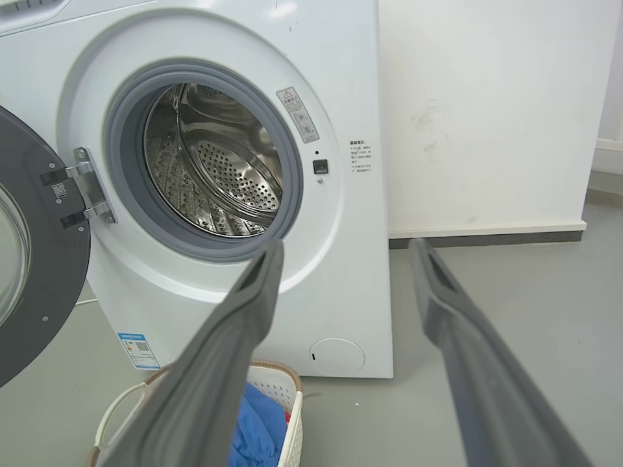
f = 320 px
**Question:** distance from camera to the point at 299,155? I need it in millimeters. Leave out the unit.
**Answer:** 501

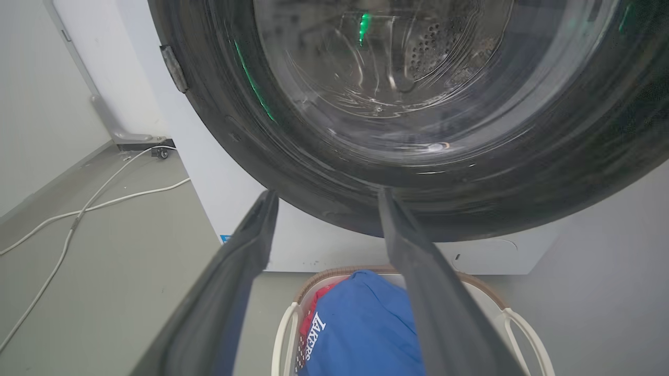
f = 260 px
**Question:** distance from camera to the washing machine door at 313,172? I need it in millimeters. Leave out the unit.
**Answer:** 339

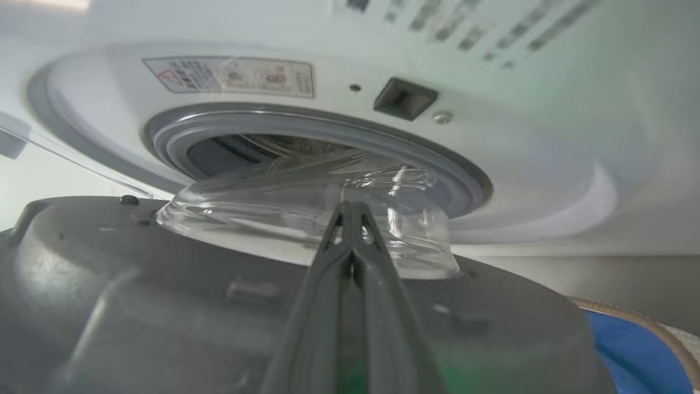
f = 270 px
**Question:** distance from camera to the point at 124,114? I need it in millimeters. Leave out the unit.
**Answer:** 176

